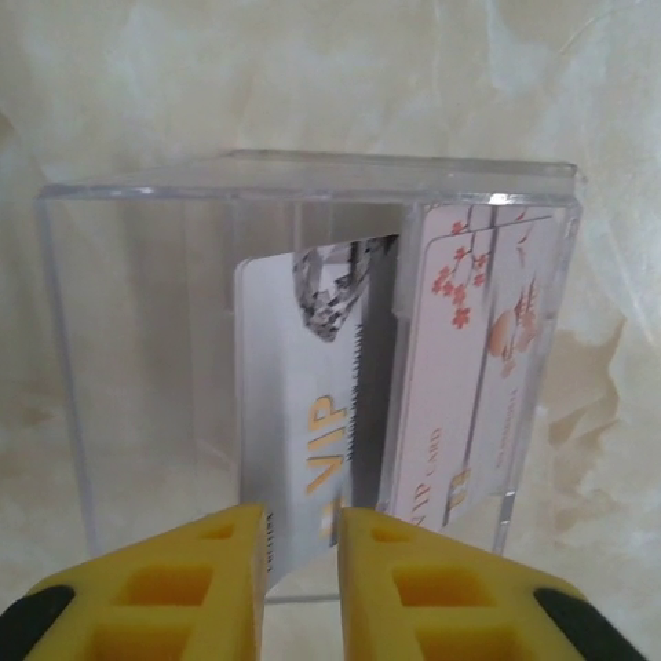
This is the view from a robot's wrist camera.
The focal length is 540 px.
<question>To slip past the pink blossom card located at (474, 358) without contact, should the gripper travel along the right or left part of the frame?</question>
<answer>left</answer>
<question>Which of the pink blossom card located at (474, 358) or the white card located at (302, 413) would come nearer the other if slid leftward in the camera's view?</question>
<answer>the pink blossom card</answer>
